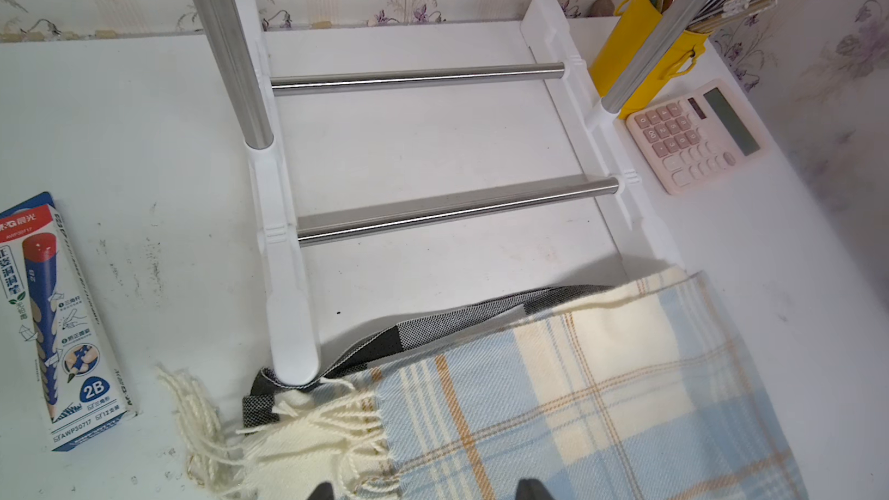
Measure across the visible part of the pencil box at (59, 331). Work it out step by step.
Real size: about 18.5 cm
Edges: (19, 208), (94, 436)
Size in the image = sqrt((94 - 19)^2 + (436 - 208)^2) = 240 px
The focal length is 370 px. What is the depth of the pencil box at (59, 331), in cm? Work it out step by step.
Depth = focal length * real size / size in the image = 370 * 18.5 / 240 = 28.5 cm
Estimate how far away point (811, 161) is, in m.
0.580
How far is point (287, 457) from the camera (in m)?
0.254
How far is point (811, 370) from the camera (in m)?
0.419
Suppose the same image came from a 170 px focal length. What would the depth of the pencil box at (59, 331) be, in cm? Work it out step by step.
Depth = focal length * real size / size in the image = 170 * 18.5 / 240 = 13.1 cm
